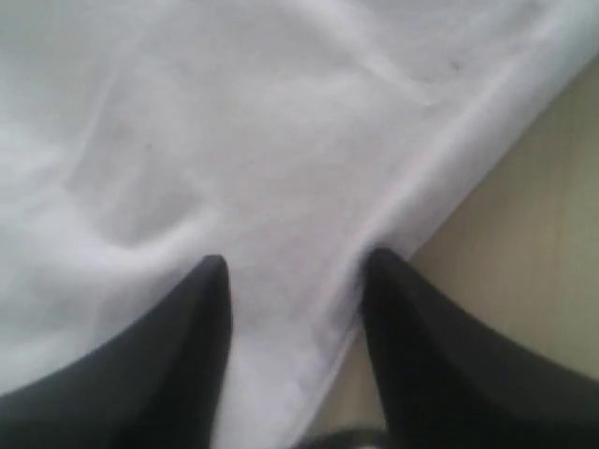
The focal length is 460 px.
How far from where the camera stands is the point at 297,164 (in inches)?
5.06

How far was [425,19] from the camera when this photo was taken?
0.117 metres

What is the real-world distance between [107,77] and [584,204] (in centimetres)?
13.7

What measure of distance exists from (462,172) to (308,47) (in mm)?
53

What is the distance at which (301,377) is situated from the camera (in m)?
0.130

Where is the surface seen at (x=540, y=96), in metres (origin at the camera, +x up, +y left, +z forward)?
(0.024, -0.055, 0.106)

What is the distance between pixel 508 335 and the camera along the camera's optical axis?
4.30 inches

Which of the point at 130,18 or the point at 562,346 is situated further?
the point at 130,18

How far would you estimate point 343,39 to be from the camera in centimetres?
12.3

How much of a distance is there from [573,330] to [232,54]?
0.366 ft

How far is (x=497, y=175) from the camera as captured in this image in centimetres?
11.0

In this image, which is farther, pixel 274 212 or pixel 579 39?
pixel 274 212

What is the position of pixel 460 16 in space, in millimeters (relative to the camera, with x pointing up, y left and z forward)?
(46, -40, 114)

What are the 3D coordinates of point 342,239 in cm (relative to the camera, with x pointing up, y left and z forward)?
(-1.0, -1.2, 12.7)

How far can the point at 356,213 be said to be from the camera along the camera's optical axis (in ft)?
0.413

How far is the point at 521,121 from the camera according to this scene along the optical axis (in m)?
0.108

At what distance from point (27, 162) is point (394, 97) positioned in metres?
0.121

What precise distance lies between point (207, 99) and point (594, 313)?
11.3 cm

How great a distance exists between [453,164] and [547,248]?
0.028 meters

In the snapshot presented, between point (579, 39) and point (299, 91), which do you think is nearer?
point (579, 39)

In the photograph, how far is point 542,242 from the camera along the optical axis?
10.7 cm
